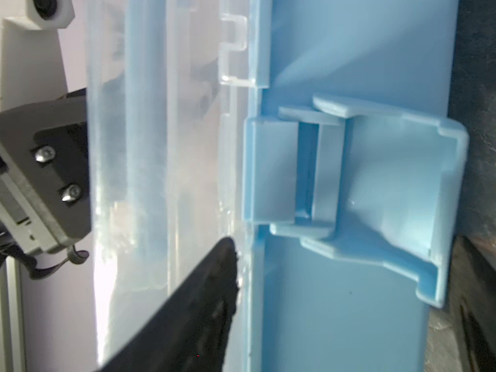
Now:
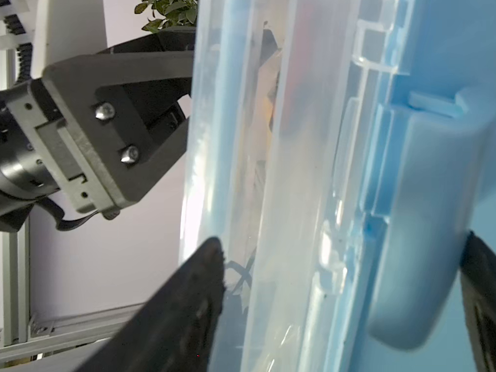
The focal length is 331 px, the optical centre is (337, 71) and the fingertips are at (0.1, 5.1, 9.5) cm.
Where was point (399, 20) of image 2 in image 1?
[250, 38]
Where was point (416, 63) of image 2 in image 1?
[277, 75]
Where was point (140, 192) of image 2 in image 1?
[83, 228]
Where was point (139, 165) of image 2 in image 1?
[80, 202]
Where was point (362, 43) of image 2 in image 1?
[227, 63]
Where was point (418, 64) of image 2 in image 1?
[283, 76]
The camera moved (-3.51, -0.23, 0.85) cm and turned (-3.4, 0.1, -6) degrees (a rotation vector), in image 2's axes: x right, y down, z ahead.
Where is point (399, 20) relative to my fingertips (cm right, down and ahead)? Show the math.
Match in image 1: (250, 38)
Lens distortion: small
Without the rotation = (250, 38) rotated by (3.4, -0.1, 6) degrees = (254, 9)
Shift in x = 254 - 399 = -145 px
Pixels from centre = 254 - 337 = -83 px
Depth = (focal length * move right - pixels from centre * move ahead) / shift = (331 * (-3.51) - (-83) * 0.85) / (-145) = (-1161.81 - (-70.55)) / (-145) = -1091.26 / (-145) = 7.5 cm
Right of the camera = (x - centre x) * depth / focal length = (399 - 337) * 7.5 / 331 = 1.4 cm
Down from the camera = (y - centre y) * depth / focal length = (20 - 71) * 7.5 / 331 = -1.2 cm
From the fingertips = (right, down, depth) - fingertips = (1.4, -1.2, 7.5) - (0.1, 5.1, 9.5) = (1.3, -6.3, -2.0) cm
Would closing now pinch that exact spot? no
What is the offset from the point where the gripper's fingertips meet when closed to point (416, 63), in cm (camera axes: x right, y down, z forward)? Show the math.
Match in image 1: (277, 75)
Lens distortion: small
Without the rotation = (277, 75) rotated by (3.4, -0.1, 6) degrees = (277, 49)
Shift in x = 277 - 416 = -139 px
Pixels from centre = 277 - 337 = -60 px
Depth = (focal length * move right - pixels from centre * move ahead) / shift = (331 * (-3.51) - (-60) * 0.85) / (-139) = (-1161.81 - (-51)) / (-139) = -1110.81 / (-139) = 8.0 cm
Right of the camera = (x - centre x) * depth / focal length = (416 - 337) * 8.0 / 331 = 1.9 cm
Down from the camera = (y - centre y) * depth / focal length = (63 - 71) * 8.0 / 331 = -0.2 cm
From the fingertips = (right, down, depth) - fingertips = (1.9, -0.2, 8.0) - (0.1, 5.1, 9.5) = (1.8, -5.3, -1.5) cm
Would closing now pinch that exact spot? no
